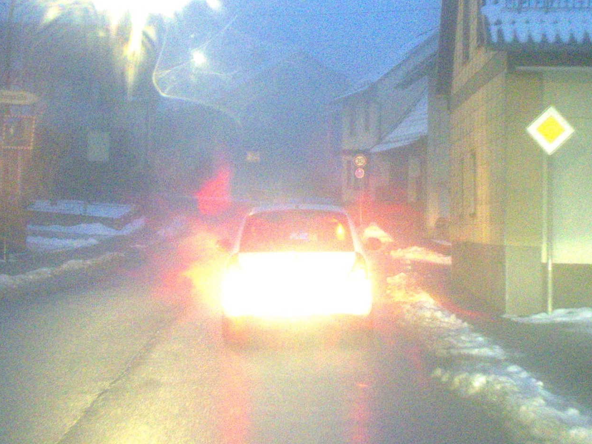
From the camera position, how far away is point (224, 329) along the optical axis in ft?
52.6

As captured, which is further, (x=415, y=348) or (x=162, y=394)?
(x=415, y=348)

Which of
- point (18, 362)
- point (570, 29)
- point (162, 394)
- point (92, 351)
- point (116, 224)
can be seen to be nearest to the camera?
point (162, 394)

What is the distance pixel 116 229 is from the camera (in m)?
56.2

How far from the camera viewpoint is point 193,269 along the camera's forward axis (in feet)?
52.8

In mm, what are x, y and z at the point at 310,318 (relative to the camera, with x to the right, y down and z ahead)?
(145, 947, 15980)

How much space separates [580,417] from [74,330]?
869 cm

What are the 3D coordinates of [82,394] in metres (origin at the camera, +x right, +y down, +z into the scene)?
(-1.62, 1.31, 12.43)

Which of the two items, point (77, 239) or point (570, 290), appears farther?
point (77, 239)

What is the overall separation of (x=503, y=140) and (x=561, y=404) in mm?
9580

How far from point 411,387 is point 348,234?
3554 mm

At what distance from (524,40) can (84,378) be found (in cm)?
737

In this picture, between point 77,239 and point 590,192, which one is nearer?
point 590,192

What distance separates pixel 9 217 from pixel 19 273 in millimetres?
7261

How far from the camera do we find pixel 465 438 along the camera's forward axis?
1012 centimetres

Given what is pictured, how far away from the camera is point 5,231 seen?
34504mm

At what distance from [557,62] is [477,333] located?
357 cm

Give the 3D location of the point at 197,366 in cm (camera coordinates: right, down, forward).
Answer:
(-86, 126, 1424)

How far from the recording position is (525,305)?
18820 millimetres

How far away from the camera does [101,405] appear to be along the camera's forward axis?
1212 cm

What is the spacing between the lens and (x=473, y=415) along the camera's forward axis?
10992 millimetres

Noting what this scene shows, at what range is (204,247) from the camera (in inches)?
630

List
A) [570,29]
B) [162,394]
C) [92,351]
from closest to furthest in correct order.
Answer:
[162,394] < [92,351] < [570,29]
